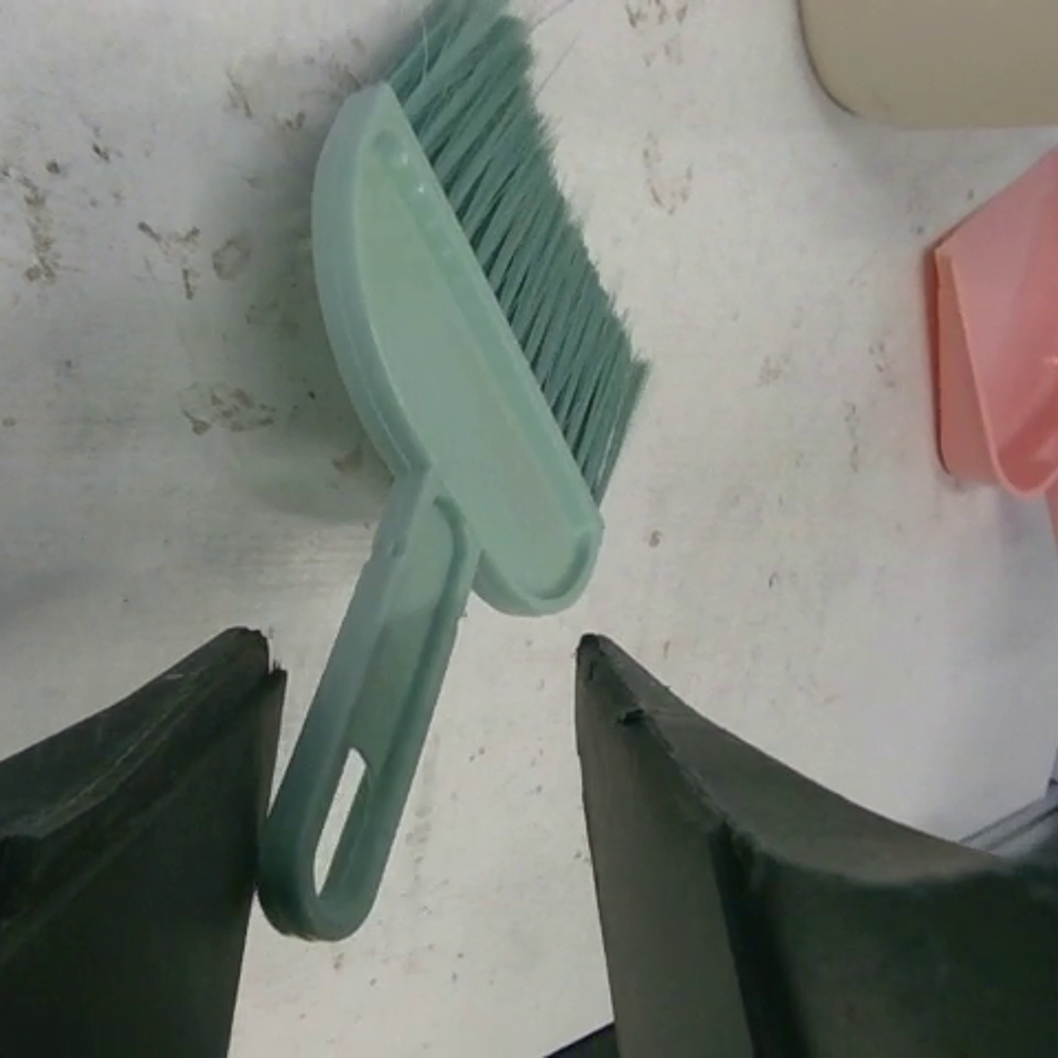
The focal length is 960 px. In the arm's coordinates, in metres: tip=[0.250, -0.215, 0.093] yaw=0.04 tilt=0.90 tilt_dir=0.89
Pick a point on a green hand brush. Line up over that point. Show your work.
Green hand brush: at (494, 375)
Going straight down, the gripper lands at: (412, 645)
Error right in the image ≈ 0.055 m
Error up in the image ≈ 0.036 m
Image right, in the arm's axes = (cos(yaw), sin(yaw)) = (cos(0.04), sin(0.04)) = (0.999, 0.040)
Image up, in the arm's axes = (-sin(yaw), cos(yaw)) = (-0.040, 0.999)
Move = error right × image right + error up × image up = 0.055 × (0.999, 0.040) + 0.036 × (-0.040, 0.999) = (0.054, 0.038) m
Goal = tip + move = (0.250, -0.215) + (0.054, 0.038) = (0.304, -0.177) m
Length of the move = √(0.054² + 0.038²) = 0.066 m
Lined up before the move (within 0.02 m)? 0.066 ≥ 0.02, so no
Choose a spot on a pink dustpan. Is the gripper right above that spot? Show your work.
Pink dustpan: at (1026, 274)
Going straight down, the gripper lands at: (412, 645)
Error right in the image ≈ 0.413 m
Error up in the image ≈ 0.064 m
Image right, in the arm's axes = (cos(yaw), sin(yaw)) = (cos(0.04), sin(0.04)) = (0.999, 0.040)
Image up, in the arm's axes = (-sin(yaw), cos(yaw)) = (-0.040, 0.999)
Move = error right × image right + error up × image up = 0.413 × (0.999, 0.040) + 0.064 × (-0.040, 0.999) = (0.410, 0.080) m
Goal = tip + move = (0.250, -0.215) + (0.410, 0.080) = (0.660, -0.135) m
Length of the move = √(0.410² + 0.080²) = 0.418 m
Lined up (within 0.02 m)? 0.418 ≥ 0.02, so no
